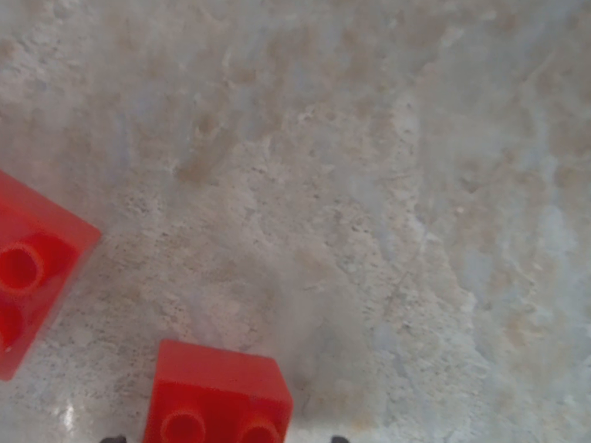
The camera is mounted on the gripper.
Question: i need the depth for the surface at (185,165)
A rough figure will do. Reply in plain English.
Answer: In this image, the depth of the surface at (185,165) is roughly 9 centimetres.

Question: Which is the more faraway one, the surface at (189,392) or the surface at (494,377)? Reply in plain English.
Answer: Between the surface at (189,392) and the surface at (494,377), the more distant from the lens is the surface at (494,377).

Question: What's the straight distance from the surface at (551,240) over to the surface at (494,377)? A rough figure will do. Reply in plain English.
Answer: distance from the surface at (551,240) to the surface at (494,377) is roughly 4 centimetres

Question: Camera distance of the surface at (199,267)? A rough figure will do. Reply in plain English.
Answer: The surface at (199,267) sits 10 centimetres from the camera.

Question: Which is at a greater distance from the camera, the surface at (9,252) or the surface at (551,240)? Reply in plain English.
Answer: Of the surface at (9,252) and the surface at (551,240), the more remote from the camera is the surface at (551,240).

